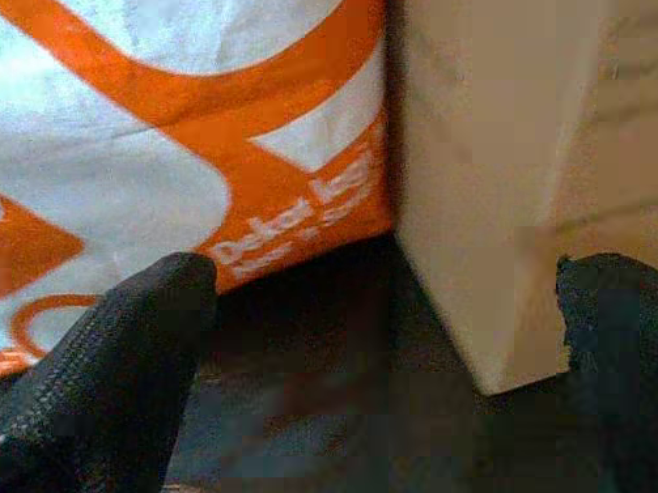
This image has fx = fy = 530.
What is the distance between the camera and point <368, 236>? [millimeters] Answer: Roughly 341 millimeters from the viewpoint.
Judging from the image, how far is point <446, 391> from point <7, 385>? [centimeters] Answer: Somewhere around 24.6 centimeters.
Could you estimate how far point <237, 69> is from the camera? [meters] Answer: 0.226 meters.
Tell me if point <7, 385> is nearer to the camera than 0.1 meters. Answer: No.
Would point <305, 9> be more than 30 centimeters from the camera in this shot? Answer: No.
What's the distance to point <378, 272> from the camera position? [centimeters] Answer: Close to 32.9 centimeters.
